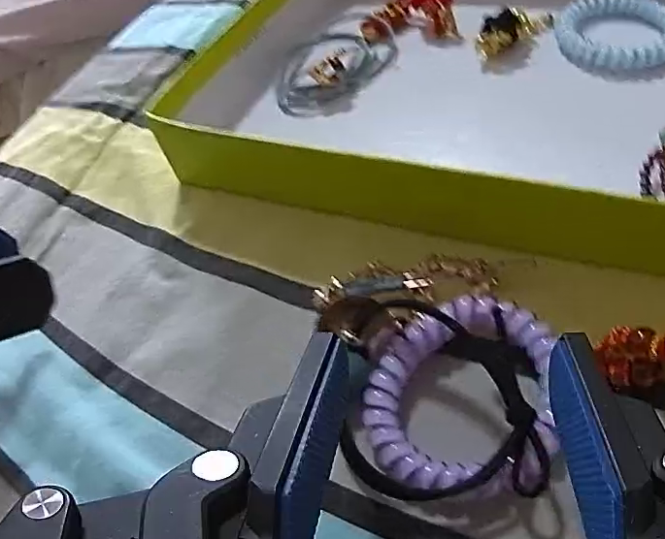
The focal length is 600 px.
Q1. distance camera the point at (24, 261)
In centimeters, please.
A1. ~13.6 cm

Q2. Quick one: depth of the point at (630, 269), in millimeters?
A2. ~147 mm

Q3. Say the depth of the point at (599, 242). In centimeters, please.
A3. ~14.5 cm

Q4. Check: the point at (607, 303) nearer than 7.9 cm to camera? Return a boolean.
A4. false

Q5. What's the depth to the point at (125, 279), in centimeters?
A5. ~21.0 cm

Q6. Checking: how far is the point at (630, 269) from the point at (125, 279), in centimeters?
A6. ~16.8 cm

